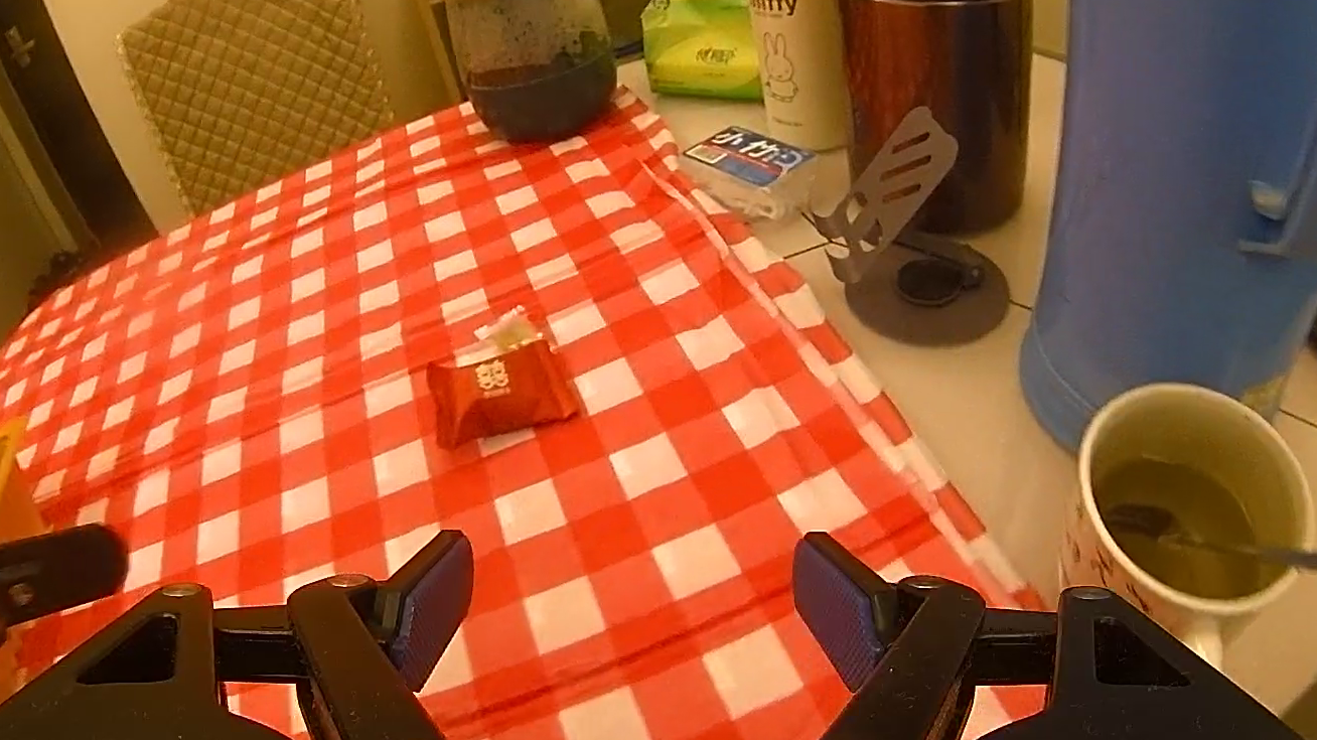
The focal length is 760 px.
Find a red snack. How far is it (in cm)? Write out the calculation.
Pixel: (519, 389)
Endpoints: (435, 408), (565, 373)
Span in pixels = sqrt((565 - 435)^2 + (408 - 373)^2) = 135 px
Physical span ≈ 6.7 cm
Distance = focal length * physical span / span in pixels = 760 * 6.7 / 135 = 37.7 cm
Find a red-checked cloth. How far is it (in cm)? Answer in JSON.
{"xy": [222, 398], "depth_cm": 43.5}
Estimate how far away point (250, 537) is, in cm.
34.4
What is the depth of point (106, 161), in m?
2.63
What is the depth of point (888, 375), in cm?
34.1
